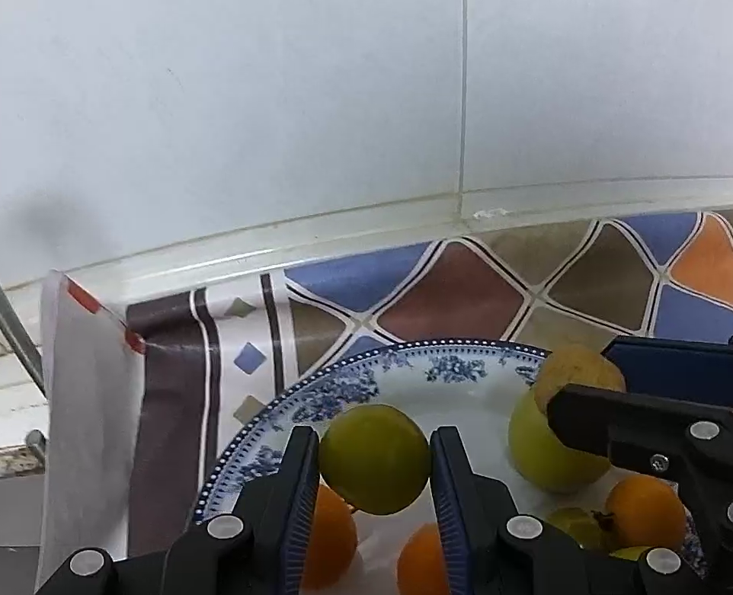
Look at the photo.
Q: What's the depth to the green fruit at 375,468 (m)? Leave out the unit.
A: 0.104
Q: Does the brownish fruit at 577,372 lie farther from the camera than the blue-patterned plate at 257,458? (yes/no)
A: No.
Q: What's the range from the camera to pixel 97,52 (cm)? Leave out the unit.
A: 17.0
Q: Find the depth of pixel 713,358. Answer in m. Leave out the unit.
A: 0.106
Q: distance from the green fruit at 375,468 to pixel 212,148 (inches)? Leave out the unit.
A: 7.0
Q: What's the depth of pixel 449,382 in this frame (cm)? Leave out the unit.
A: 21.8
